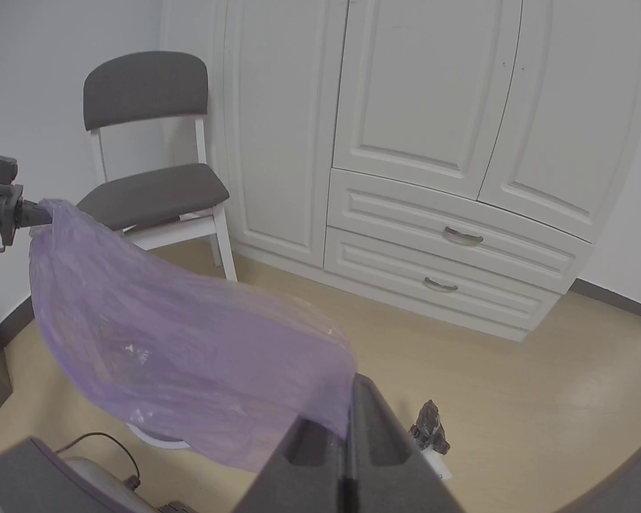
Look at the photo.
Camera distance of point (x=393, y=222)?
approx. 0.623 metres

For this image, is the camera closer to point (x=289, y=280) or not, when compared with point (x=472, y=378)?
no

Looking at this photo, is point (x=483, y=170) or point (x=301, y=266) farther from where the picture was taken?
point (x=301, y=266)

How far off is point (x=473, y=317) from whoever took this picture?
approx. 0.667 metres

Based on this photo, what's the distance between point (x=473, y=317) and point (x=483, y=170)?
approx. 0.487 metres

If I'm looking through this camera, how far away is point (x=438, y=281)?
approx. 0.655 metres

What's the spatial distance between point (x=438, y=281) and point (x=472, y=378)?
approx. 0.319 metres

